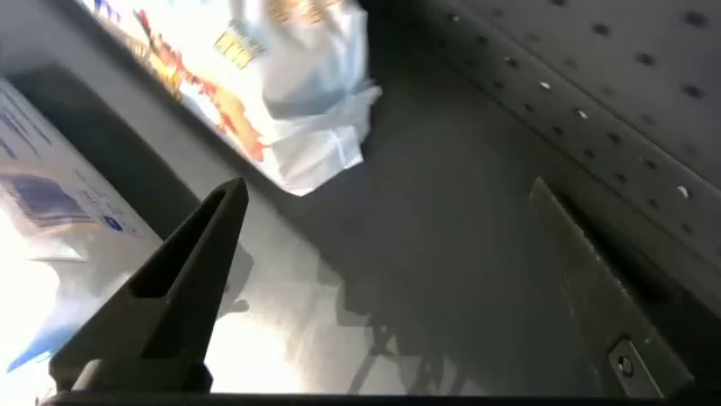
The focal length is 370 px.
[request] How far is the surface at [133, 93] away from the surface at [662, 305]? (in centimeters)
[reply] 30.2
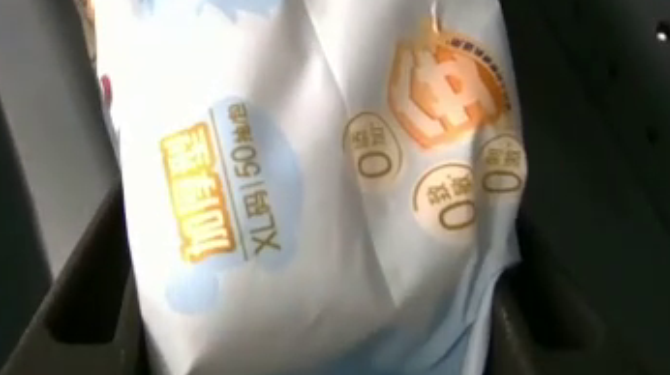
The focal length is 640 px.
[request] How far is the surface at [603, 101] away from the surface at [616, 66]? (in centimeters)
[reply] 1.2
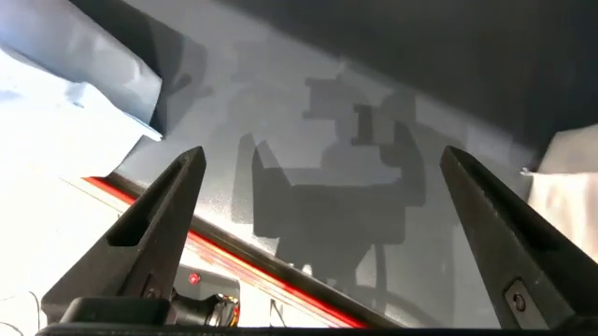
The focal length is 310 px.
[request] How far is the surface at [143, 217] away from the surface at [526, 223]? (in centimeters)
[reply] 10.5
